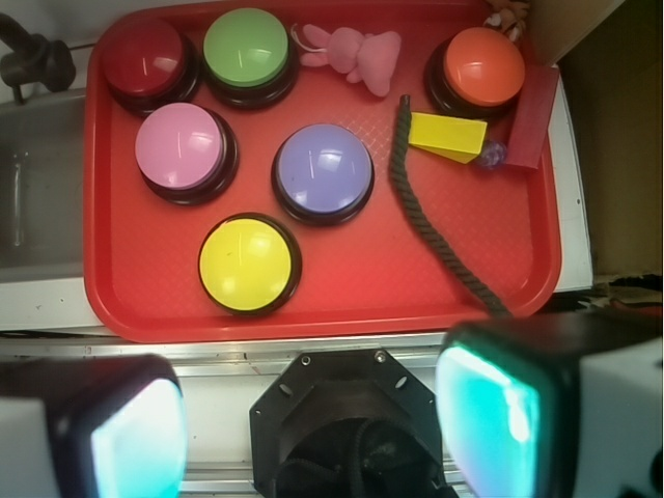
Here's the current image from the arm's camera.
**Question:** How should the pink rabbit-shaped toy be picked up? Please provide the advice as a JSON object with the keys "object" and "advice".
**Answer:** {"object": "pink rabbit-shaped toy", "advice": "Grasp it gently around the middle of the body and lift it straight up, avoiding pulling on the ears."}

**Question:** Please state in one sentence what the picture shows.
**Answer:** The picture shows a red tray beside a sink, holding several colourful dome-shaped buttons, a pink rabbit-shaped toy, a dark rope and some small blocks, with parts of a gripper visible along the lower edge.

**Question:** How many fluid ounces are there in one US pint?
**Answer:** 16 US fluid ounces

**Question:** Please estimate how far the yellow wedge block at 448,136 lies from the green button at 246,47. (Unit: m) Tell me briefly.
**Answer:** Approximately 0.187 m.

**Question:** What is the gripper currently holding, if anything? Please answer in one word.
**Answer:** Nothing

